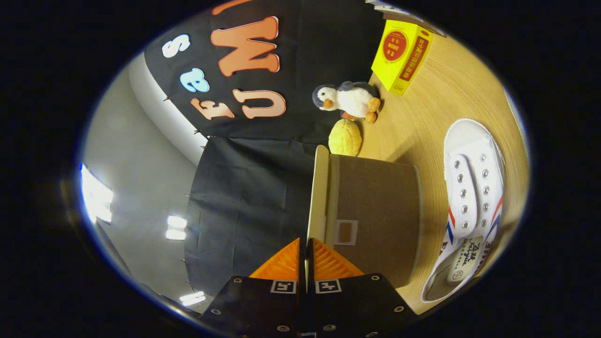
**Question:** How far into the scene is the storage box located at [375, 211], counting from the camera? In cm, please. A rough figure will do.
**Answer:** 18 centimetres

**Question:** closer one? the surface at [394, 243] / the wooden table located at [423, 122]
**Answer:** the surface at [394, 243]

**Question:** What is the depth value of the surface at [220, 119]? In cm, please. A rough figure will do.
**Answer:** 102 centimetres

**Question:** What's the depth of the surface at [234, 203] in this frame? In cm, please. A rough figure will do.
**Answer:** 108 centimetres

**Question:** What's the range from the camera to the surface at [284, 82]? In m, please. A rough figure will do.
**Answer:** 0.62 metres

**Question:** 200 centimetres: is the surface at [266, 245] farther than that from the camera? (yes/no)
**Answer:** no

